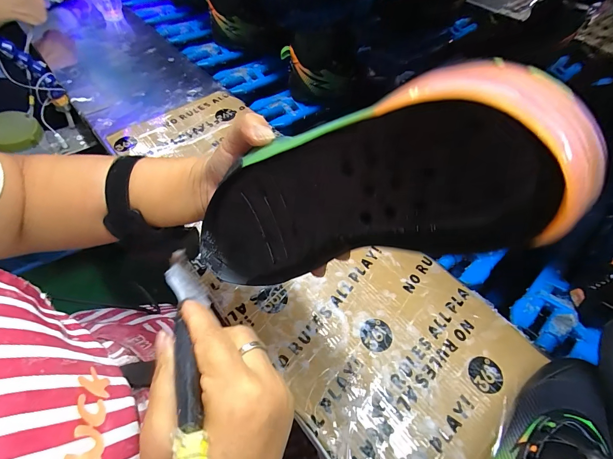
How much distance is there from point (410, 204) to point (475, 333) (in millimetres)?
252

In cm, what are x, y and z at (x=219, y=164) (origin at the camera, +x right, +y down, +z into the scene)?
(-7.1, -5.4, 25.0)

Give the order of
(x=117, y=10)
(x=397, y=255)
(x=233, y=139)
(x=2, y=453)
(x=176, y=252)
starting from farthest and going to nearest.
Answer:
(x=117, y=10), (x=397, y=255), (x=176, y=252), (x=233, y=139), (x=2, y=453)

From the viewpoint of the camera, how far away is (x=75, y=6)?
78.2cm

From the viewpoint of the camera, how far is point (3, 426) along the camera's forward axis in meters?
0.131

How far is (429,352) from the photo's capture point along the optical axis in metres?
0.325

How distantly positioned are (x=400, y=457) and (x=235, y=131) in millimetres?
307

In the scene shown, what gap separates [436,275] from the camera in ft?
1.237

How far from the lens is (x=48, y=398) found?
0.498ft

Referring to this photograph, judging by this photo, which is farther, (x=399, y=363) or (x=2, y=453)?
(x=399, y=363)

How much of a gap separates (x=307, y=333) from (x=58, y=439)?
8.61 inches

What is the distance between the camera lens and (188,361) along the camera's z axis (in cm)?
16.0

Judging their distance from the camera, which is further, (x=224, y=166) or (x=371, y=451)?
(x=371, y=451)

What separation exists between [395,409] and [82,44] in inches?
37.88

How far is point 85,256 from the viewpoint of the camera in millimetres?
446

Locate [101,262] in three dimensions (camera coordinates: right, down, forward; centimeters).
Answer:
(-30.4, 4.9, 45.5)

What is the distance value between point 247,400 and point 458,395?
0.254m

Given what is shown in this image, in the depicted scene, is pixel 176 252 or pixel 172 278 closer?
pixel 172 278

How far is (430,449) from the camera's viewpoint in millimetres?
279

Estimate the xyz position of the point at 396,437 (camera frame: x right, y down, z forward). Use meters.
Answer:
(0.081, 0.187, 0.284)

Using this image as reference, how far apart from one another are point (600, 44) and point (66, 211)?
1.219 m

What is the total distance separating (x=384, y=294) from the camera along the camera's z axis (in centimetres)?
36.0

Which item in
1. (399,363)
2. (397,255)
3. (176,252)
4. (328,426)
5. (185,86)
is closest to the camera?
(176,252)
